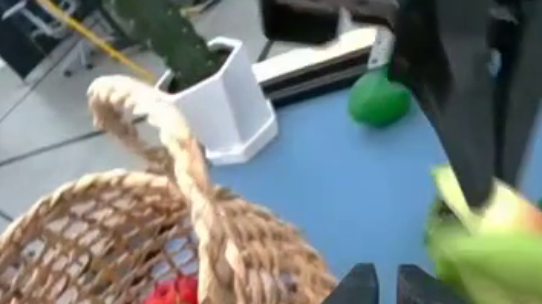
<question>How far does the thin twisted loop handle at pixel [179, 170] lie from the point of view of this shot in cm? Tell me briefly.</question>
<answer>Maybe 17.4 cm.</answer>
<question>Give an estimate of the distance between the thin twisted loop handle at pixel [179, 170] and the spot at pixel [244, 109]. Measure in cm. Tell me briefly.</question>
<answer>Roughly 54.5 cm.</answer>
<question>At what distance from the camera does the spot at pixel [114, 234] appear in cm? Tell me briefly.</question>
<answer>43.4 cm, roughly.</answer>
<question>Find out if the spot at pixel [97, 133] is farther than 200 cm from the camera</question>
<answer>yes</answer>
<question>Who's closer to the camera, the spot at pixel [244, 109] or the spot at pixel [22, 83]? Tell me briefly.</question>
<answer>The spot at pixel [244, 109], by the look of it.</answer>
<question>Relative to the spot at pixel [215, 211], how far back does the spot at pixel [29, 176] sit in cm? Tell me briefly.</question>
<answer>Something like 359.8 cm.</answer>
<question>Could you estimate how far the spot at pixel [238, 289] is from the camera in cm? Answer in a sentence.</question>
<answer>The spot at pixel [238, 289] sits about 18.1 cm away.</answer>
